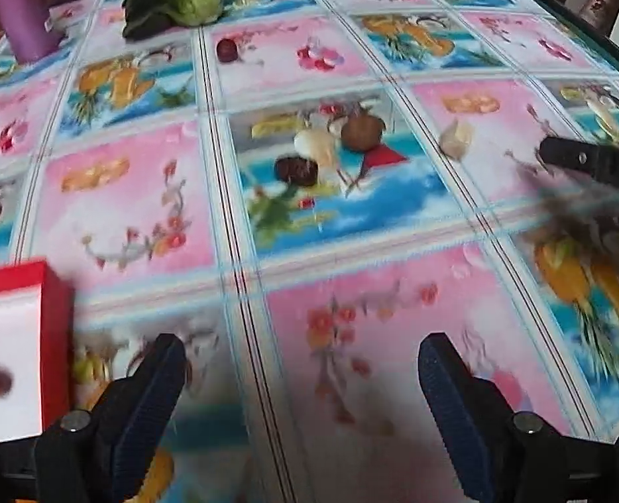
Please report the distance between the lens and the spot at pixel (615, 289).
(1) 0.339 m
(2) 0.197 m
(2) 0.197 m
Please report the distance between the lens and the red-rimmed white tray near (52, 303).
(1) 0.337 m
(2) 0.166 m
(2) 0.166 m
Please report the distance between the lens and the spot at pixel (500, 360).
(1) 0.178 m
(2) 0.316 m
(1) 0.178 m
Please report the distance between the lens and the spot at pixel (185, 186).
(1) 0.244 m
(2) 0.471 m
(1) 0.244 m
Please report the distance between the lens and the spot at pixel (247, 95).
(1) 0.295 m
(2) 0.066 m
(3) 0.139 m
(1) 0.295 m
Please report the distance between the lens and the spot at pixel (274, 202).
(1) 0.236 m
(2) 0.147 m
(1) 0.236 m
